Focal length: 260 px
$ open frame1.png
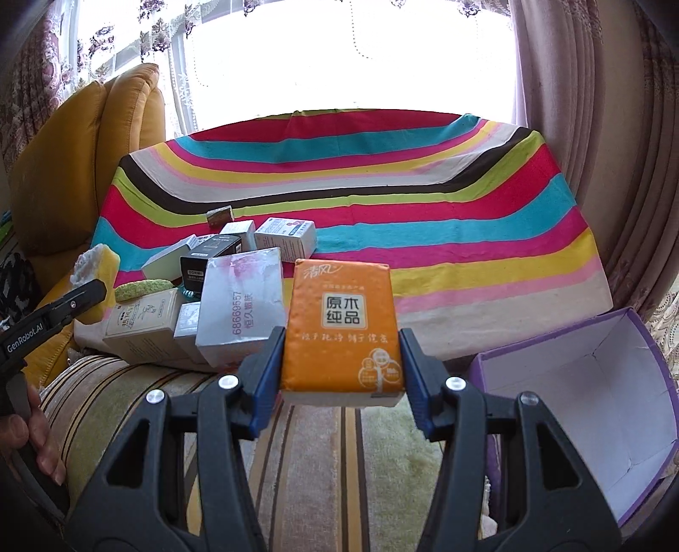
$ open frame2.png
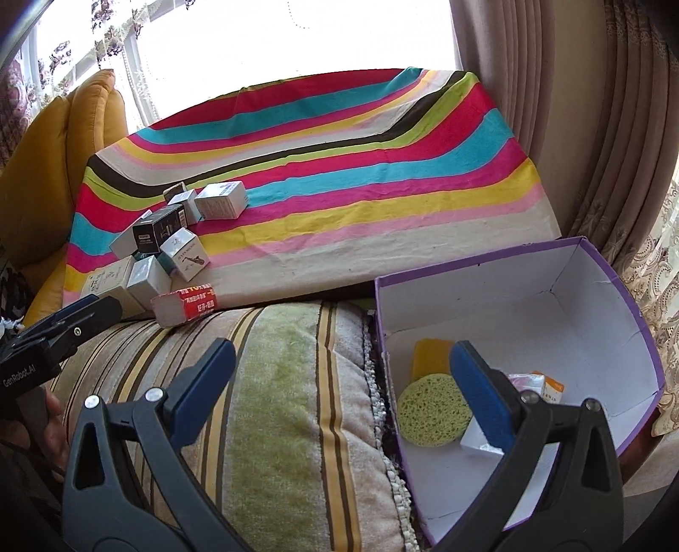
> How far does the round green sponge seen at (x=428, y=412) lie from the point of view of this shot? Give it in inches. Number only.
8.6
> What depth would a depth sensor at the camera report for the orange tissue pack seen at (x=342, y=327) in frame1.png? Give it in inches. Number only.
4.3
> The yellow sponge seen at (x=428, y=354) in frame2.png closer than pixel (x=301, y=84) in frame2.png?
yes
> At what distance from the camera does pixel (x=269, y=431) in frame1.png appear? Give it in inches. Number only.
5.5
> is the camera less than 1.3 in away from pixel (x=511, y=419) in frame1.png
no
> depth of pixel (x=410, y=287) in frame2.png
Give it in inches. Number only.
9.8
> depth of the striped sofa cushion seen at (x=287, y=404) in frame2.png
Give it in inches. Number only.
5.2
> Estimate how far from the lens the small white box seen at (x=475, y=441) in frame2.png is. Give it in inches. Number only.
7.2
